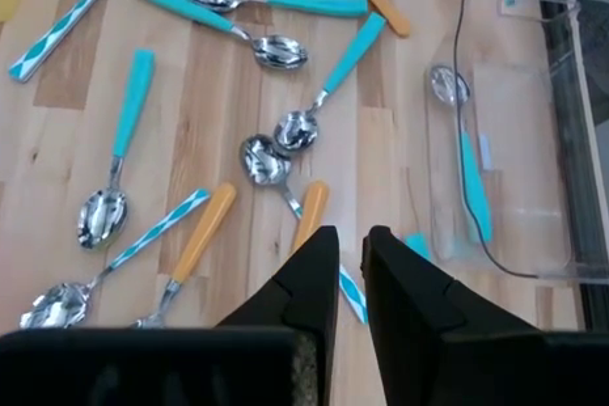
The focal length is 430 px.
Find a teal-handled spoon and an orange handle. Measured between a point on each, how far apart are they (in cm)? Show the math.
Teal-handled spoon: pixel (297, 130), depth ≈ 40.8 cm
Orange handle: pixel (221, 198), depth ≈ 38.5 cm
Gap across the image ≈ 9.3 cm
Depth gap = 40.8 - 38.5 = 2.3 cm
Straight-line distance = sqrt(gap across the image^2 + depth gap^2) = sqrt(9.3^2 + 2.3^2) = 9.6 cm
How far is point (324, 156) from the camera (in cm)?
41.8
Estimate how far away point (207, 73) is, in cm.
42.6
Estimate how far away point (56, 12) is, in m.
0.421
